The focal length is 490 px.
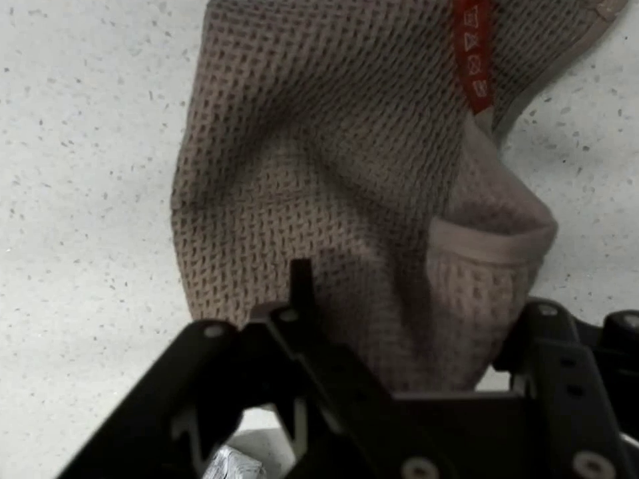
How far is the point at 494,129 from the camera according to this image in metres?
0.22

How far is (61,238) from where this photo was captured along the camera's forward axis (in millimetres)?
254

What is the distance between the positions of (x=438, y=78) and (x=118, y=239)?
17.7 centimetres

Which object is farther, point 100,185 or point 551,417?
point 100,185

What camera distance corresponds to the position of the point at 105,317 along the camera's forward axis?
27.8 cm

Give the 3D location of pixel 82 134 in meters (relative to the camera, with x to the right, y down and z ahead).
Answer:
(-0.114, -0.051, 0.228)

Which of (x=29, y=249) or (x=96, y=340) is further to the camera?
(x=96, y=340)

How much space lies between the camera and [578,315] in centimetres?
27.6

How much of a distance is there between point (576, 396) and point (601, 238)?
195 millimetres

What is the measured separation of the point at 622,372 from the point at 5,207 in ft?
0.89

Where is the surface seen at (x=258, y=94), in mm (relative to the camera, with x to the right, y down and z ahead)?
(-20, -49, 161)

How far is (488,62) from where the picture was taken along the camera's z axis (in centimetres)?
19.1

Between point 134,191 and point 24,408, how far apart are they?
0.18m

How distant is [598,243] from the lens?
25.5 centimetres

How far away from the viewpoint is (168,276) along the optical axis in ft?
0.87

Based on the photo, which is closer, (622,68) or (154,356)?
(622,68)

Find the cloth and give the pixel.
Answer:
(327, 166)

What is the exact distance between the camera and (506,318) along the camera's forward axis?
0.429ft
